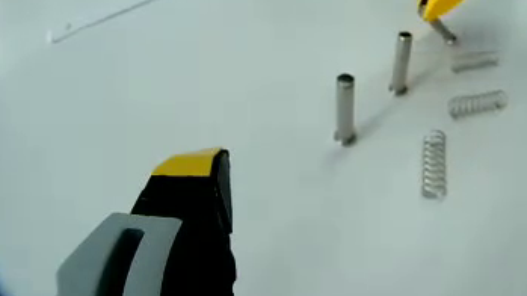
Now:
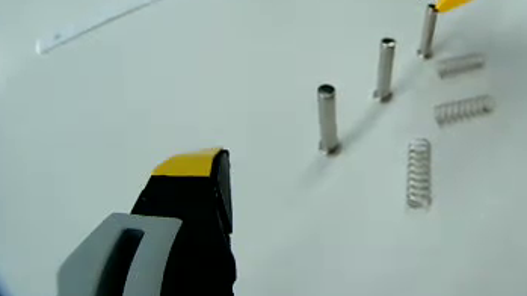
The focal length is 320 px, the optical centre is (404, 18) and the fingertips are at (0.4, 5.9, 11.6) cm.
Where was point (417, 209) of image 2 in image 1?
[431, 200]
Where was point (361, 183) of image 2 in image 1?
[376, 173]
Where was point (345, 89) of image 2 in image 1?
[364, 79]
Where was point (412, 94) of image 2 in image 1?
[428, 88]
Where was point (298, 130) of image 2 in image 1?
[312, 122]
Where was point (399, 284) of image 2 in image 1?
[412, 274]
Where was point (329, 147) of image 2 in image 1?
[345, 137]
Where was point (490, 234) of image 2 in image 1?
[501, 226]
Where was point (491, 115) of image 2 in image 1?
[504, 110]
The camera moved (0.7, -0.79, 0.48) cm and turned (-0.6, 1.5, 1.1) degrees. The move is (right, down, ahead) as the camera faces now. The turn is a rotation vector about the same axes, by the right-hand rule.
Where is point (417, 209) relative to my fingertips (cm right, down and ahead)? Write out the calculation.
Match in image 1: (431, 200)
Lens distortion: too large to triangulate
Depth ≈ 18.1 cm
Right of the camera ≈ 0.8 cm
Down from the camera ≈ 12.5 cm
Offset = (right, down, depth) − fingertips = (0.8, 12.5, 18.1) − (0.4, 5.9, 11.6) = (0.4, 6.6, 6.5) cm
Between the fingers? no
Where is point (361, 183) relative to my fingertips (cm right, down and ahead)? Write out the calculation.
Match in image 1: (376, 173)
Lens distortion: too large to triangulate
Depth ≈ 19.5 cm
Right of the camera ≈ -2.9 cm
Down from the camera ≈ 11.2 cm
Offset = (right, down, depth) − fingertips = (-2.9, 11.2, 19.5) − (0.4, 5.9, 11.6) = (-3.3, 5.3, 7.9) cm
Between the fingers? no
